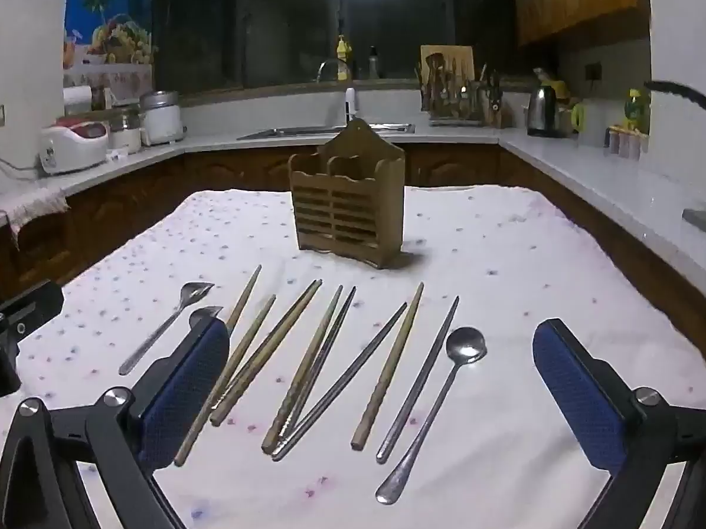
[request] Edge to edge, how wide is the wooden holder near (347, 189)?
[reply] 158 millimeters or so.
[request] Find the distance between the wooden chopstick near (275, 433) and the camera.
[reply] Approximately 218 millimeters.
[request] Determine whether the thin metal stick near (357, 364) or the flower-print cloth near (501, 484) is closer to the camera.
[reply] The flower-print cloth is the nearer one.
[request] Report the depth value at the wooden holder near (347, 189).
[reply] 464 millimeters or so.
